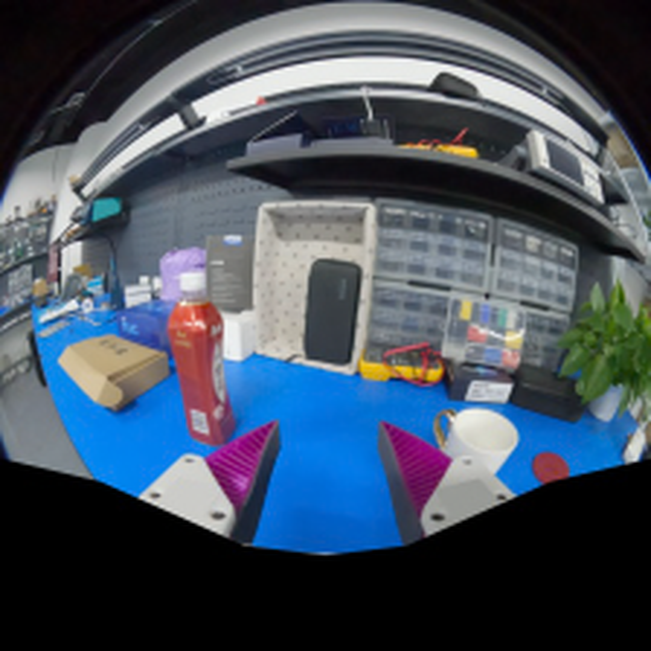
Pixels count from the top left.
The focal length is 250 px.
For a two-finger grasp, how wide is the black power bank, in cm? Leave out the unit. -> 9.6
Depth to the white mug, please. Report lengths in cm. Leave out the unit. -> 24.9
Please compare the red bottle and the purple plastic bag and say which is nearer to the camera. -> red bottle
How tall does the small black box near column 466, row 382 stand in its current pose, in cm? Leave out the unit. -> 5.4
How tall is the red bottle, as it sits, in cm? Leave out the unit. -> 21.4
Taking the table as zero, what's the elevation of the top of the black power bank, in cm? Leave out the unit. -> 22.1
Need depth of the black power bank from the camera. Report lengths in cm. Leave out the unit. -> 49.9
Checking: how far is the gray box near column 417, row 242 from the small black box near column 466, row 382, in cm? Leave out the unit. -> 31.2
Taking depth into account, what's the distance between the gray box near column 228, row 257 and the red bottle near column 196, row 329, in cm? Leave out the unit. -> 41.5
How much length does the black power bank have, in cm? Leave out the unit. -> 21.5
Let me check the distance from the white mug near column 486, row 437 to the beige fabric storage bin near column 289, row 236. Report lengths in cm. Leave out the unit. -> 56.5
